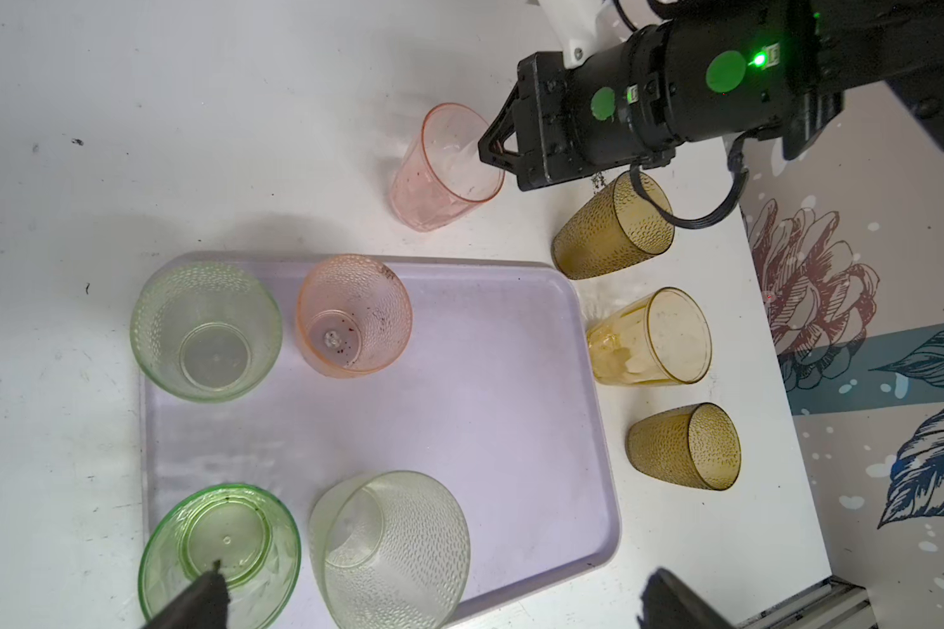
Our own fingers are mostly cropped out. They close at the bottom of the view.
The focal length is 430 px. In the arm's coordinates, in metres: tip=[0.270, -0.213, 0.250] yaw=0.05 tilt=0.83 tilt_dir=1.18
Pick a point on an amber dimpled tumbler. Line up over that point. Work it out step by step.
Amber dimpled tumbler: pixel (611, 231)
Spot straight below the gripper: (286, 510)
Error right in the picture: about 0.241 m
Error up in the picture: about 0.213 m
Picture right, in the arm's axes = (cos(yaw), sin(yaw)) = (cos(0.05), sin(0.05)) = (0.999, 0.050)
Picture up, in the arm's axes = (-sin(yaw), cos(yaw)) = (-0.050, 0.999)
Move = error right * picture right + error up * picture up = 0.241 * (0.999, 0.050) + 0.213 * (-0.050, 0.999) = (0.230, 0.225) m
Goal = tip + move = (0.270, -0.213) + (0.230, 0.225) = (0.500, 0.012) m
Distance to move = sqrt(0.230^2 + 0.225^2) = 0.322 m
Already lined up (within 0.02 m)? 0.322 >= 0.02, so no
